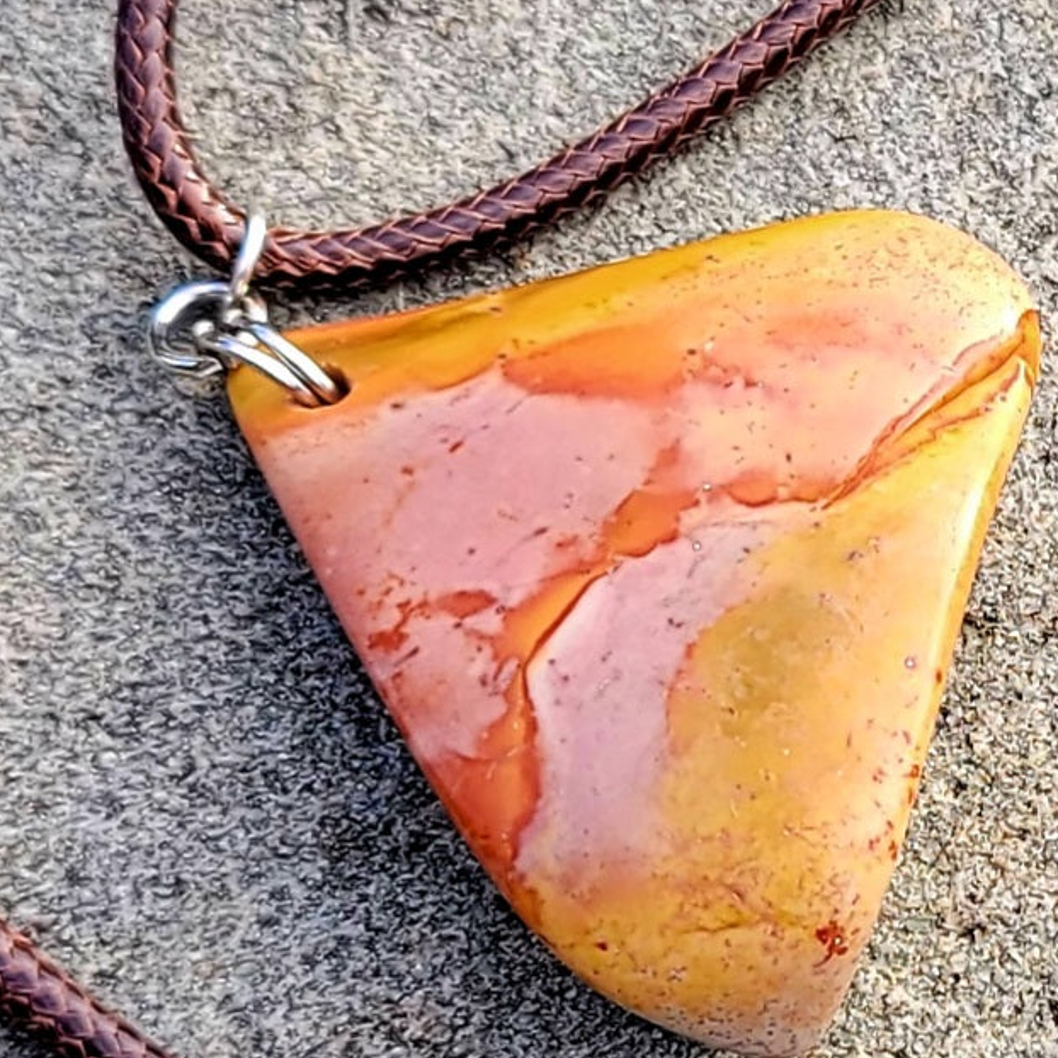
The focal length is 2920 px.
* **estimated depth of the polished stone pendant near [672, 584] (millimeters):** 151
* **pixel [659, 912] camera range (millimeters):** 150
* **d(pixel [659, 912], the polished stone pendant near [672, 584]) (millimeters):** 17
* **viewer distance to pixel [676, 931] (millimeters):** 150
